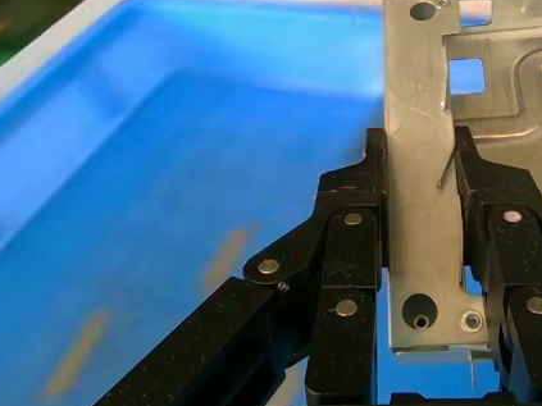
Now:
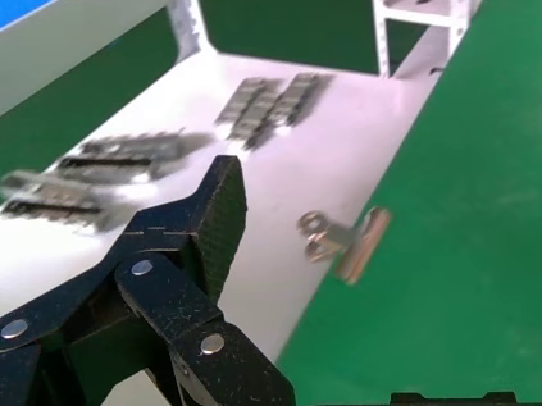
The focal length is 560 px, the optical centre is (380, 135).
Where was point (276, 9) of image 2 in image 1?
hidden
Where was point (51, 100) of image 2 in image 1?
hidden
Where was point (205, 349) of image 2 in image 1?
on the gripper
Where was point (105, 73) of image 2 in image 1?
hidden
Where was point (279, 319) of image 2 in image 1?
out of view
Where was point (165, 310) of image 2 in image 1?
on the gripper
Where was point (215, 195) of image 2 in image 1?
on the gripper
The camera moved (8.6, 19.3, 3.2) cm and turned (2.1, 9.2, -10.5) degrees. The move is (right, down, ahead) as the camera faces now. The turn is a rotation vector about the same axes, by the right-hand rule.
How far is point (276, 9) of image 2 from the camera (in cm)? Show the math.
Match in image 1: hidden, so can't triangulate
Depth by eye ≈ 247.7 cm
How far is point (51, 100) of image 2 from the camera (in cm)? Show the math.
Match in image 1: hidden, so can't triangulate
Depth by eye ≈ 216.2 cm
